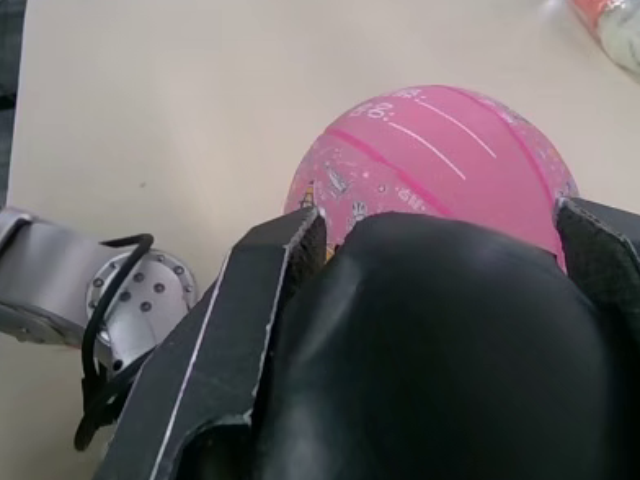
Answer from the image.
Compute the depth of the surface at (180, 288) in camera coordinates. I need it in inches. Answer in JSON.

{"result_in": 14.1}

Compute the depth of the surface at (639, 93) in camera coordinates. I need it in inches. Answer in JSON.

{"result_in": 24.5}

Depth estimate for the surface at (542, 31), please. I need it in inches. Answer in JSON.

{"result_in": 27.9}

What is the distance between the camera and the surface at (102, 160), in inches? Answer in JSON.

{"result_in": 22.1}

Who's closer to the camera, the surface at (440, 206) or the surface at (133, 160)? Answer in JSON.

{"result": "surface at (440, 206)"}

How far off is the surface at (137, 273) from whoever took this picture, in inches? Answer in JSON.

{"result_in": 14.0}

